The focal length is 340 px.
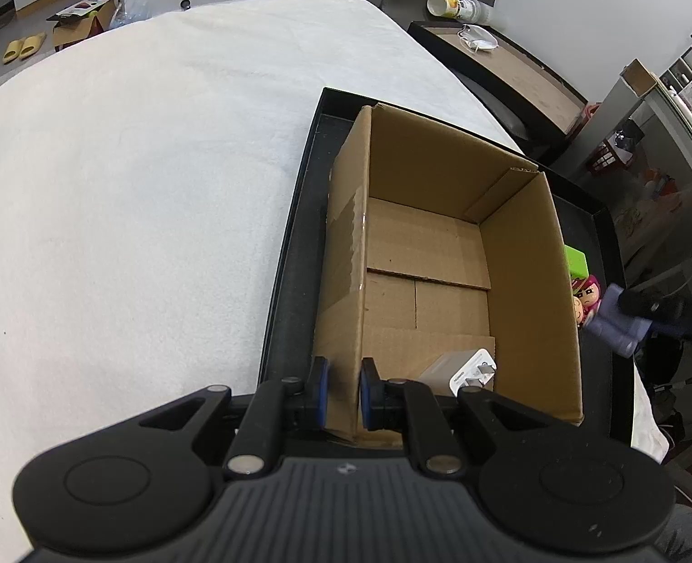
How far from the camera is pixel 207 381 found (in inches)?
7.83

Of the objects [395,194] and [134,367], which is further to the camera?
[395,194]

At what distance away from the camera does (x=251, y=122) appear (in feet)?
0.944

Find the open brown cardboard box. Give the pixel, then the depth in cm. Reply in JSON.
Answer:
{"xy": [525, 272], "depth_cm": 22.5}

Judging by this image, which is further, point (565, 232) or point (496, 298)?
point (565, 232)

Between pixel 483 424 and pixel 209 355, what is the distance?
7.21 inches

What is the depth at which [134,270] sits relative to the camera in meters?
0.210

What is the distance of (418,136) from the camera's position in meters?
0.210

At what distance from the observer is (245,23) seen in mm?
358

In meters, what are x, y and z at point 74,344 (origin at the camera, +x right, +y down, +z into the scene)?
(-0.191, 0.043, 0.178)

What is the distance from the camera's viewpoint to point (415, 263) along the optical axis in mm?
256

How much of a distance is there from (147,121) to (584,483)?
375mm

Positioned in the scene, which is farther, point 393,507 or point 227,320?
point 227,320

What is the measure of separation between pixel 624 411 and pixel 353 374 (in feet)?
1.205

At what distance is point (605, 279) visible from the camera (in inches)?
13.60

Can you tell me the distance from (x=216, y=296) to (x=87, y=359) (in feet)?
0.355

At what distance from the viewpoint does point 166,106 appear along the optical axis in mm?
272

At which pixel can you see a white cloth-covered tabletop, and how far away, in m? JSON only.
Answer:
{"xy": [136, 199], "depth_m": 0.230}

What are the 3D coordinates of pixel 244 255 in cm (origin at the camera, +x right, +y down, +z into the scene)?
(-7.4, -1.9, 23.8)
